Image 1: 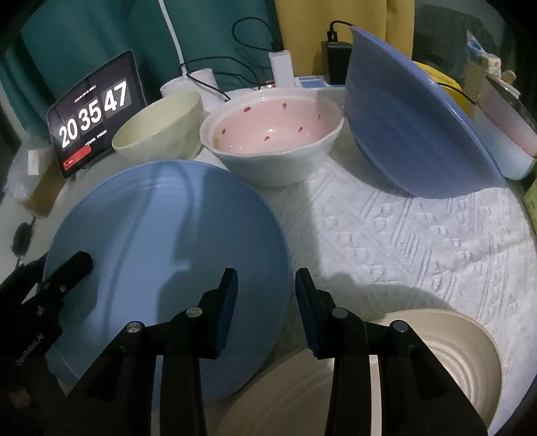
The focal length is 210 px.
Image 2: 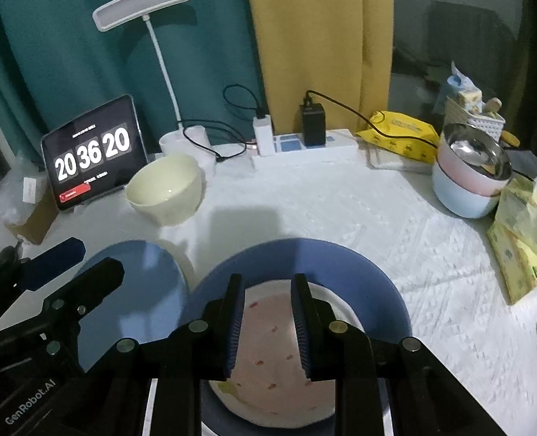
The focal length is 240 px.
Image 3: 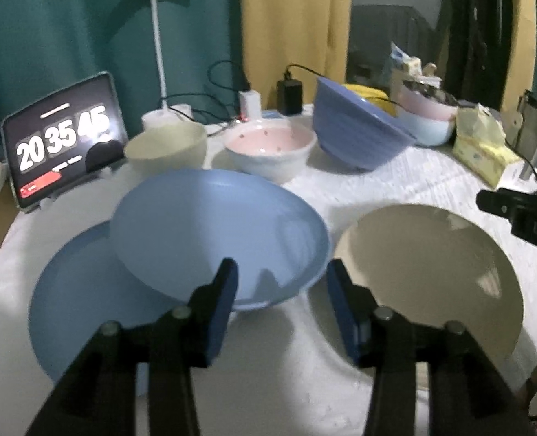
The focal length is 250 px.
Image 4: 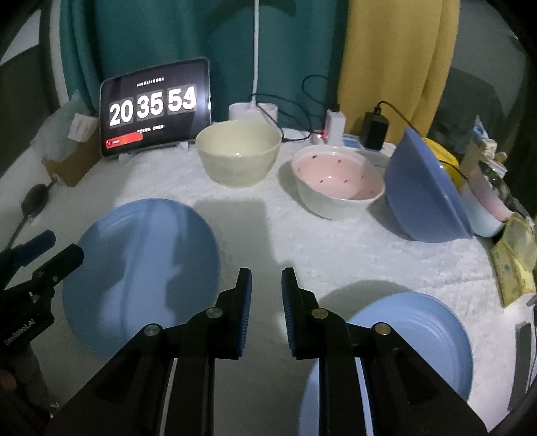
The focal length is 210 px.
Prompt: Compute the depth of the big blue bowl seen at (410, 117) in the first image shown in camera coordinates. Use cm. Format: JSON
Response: {"estimate_cm": 7.6}

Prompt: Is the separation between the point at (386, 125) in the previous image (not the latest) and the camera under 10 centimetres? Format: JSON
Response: {"estimate": false}

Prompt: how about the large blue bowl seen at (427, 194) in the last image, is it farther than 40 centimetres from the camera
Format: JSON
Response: {"estimate": false}

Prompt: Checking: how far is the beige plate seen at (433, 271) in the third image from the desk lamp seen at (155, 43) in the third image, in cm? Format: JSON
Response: {"estimate_cm": 51.0}

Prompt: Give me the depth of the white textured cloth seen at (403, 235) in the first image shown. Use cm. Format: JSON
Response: {"estimate_cm": 13.5}

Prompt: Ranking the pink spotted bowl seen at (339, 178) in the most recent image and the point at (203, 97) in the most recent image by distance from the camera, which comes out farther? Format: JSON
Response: {"estimate": "point at (203, 97) in the most recent image"}

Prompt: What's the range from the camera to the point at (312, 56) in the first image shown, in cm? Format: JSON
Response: {"estimate_cm": 24.6}

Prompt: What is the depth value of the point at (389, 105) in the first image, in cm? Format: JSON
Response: {"estimate_cm": 8.3}

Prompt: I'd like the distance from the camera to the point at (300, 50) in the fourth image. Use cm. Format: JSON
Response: {"estimate_cm": 28.4}

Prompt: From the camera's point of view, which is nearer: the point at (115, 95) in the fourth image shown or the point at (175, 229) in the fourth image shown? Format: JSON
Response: {"estimate": "point at (175, 229) in the fourth image shown"}

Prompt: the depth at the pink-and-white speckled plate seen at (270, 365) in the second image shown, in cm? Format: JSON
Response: {"estimate_cm": 19.3}

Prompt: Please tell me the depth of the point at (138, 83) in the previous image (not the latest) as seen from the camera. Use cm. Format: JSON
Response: {"estimate_cm": 37.7}

